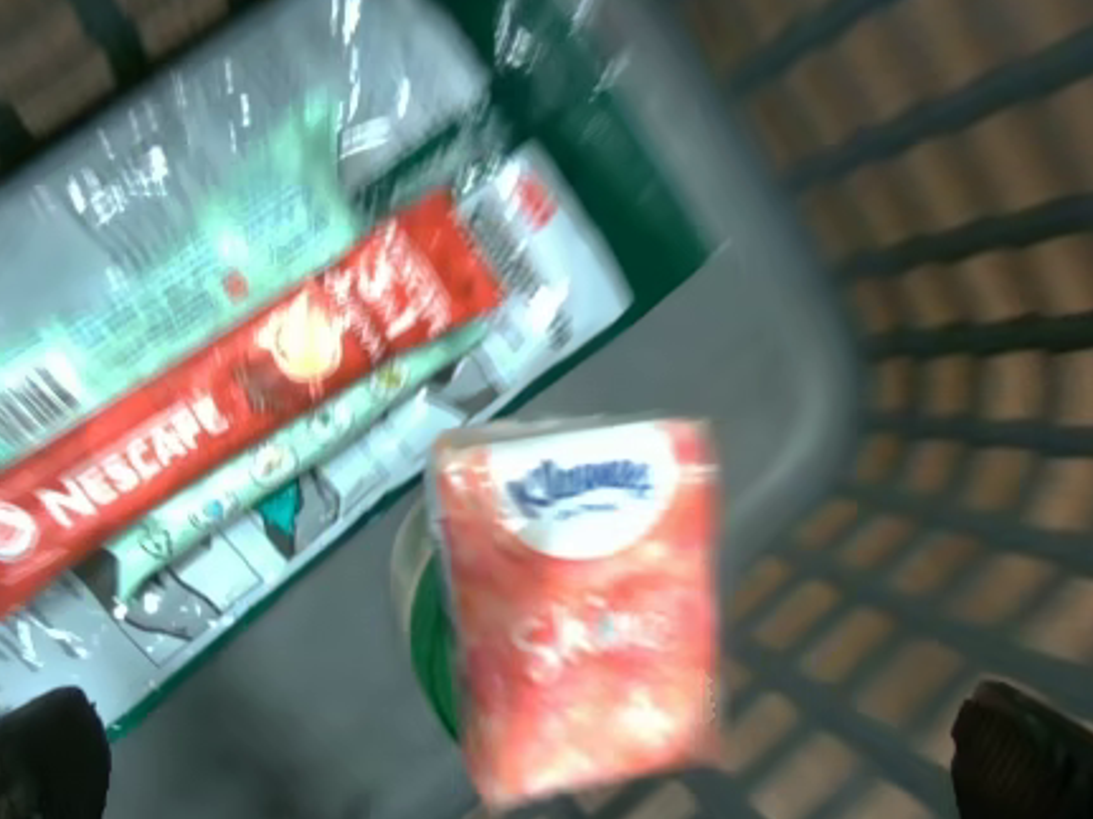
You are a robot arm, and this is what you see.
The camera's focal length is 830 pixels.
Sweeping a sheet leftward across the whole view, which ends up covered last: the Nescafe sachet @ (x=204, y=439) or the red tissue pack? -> The Nescafe sachet
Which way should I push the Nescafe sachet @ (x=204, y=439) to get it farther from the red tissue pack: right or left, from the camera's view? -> Left
